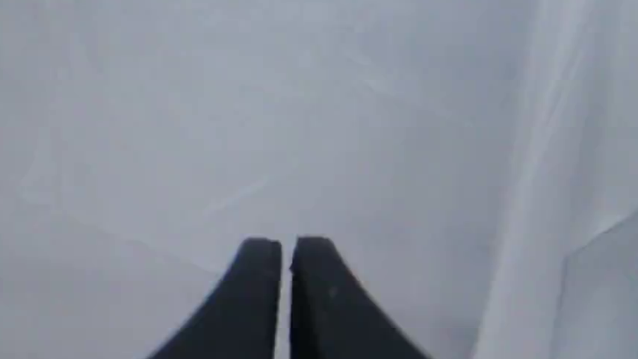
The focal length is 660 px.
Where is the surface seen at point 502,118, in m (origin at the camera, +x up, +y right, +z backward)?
(0.055, 0.164, -0.605)

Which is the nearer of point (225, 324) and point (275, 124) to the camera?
point (225, 324)

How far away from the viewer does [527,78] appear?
60.4cm

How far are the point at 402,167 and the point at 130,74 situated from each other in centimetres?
25.2

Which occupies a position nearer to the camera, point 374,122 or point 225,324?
point 225,324

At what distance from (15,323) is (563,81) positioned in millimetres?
508

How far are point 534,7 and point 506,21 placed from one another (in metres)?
0.03

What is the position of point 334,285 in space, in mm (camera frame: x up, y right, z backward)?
(-16, 2, -99)

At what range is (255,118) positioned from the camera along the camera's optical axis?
57.3 cm

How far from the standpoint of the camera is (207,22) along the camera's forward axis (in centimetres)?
55.8

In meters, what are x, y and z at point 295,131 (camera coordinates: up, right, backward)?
(0.043, -0.021, -0.580)

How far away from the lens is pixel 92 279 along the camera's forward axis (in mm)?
564

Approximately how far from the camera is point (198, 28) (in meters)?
0.56

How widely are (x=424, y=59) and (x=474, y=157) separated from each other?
0.326 ft

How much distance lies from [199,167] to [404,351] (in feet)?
1.64

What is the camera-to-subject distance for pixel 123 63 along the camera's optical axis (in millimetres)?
548

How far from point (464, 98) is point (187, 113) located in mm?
246

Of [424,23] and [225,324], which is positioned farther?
[424,23]

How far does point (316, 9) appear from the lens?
573 millimetres

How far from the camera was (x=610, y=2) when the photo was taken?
55.5cm

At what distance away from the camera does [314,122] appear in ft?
1.91
